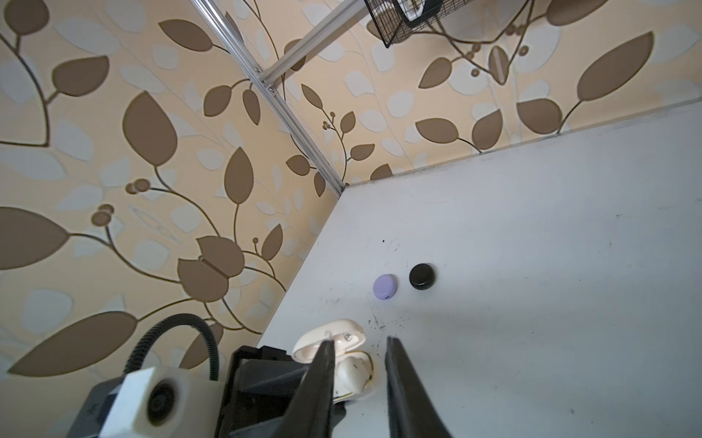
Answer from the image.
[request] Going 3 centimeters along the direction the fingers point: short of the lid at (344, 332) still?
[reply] yes
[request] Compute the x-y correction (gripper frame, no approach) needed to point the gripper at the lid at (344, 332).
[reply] left: 0.9 centimeters / down: 5.5 centimeters
